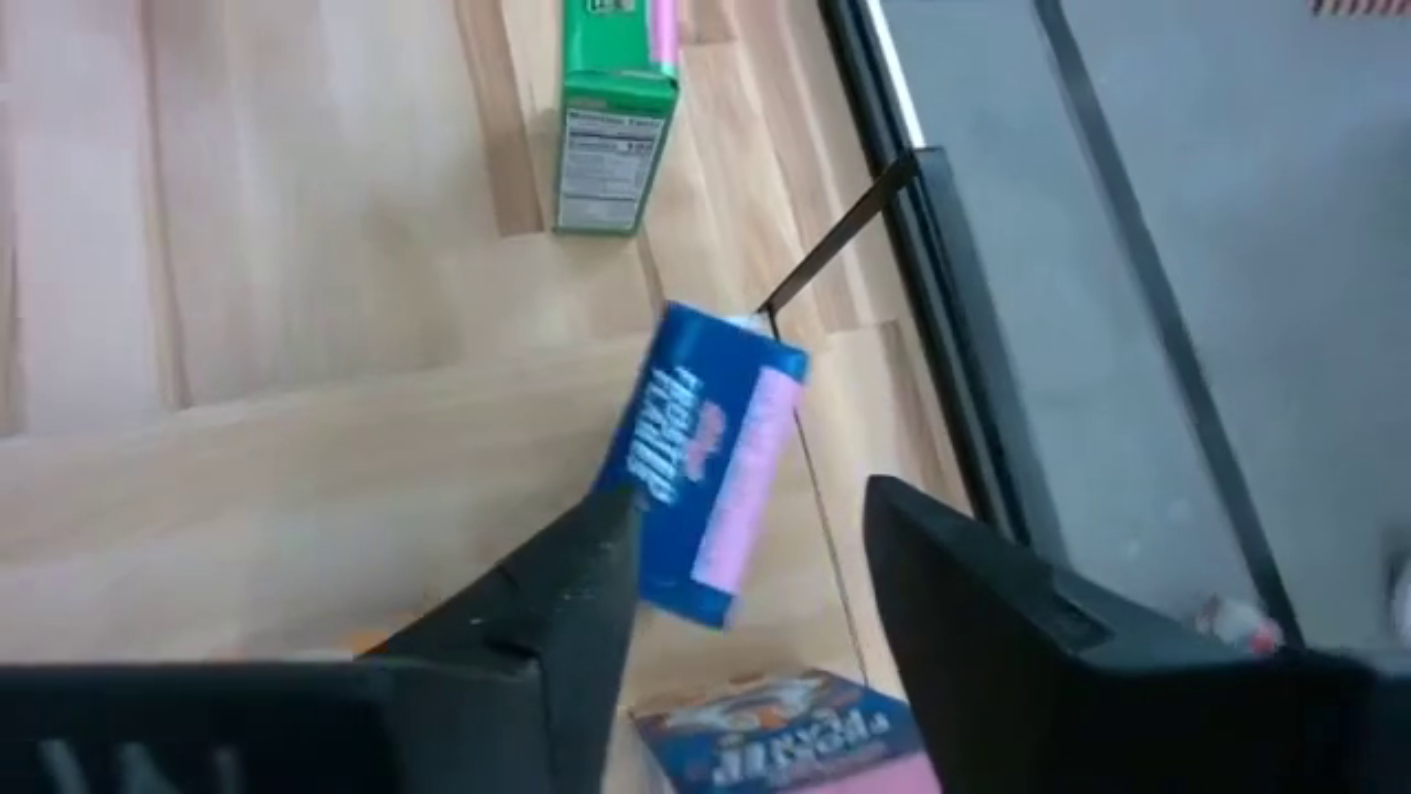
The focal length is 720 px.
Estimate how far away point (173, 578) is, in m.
0.249
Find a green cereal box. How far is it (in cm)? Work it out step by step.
Position in the image: (600, 155)
Opposite edges: (562, 113), (670, 118)
Size in pixels = sqrt((670 - 562)^2 + (118 - 113)^2) = 108 px
True size ≈ 3.9 cm
Distance = focal length * true size / size in pixels = 720 * 3.9 / 108 = 26.0 cm
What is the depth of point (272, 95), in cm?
34.0
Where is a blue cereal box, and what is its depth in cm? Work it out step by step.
Position in the image: (708, 420)
Opposite edges: (645, 599), (740, 326)
Size in pixels = sqrt((740 - 645)^2 + (599 - 326)^2) = 289 px
True size ≈ 7.0 cm
Distance = focal length * true size / size in pixels = 720 * 7.0 / 289 = 17.4 cm
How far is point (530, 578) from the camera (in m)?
0.072
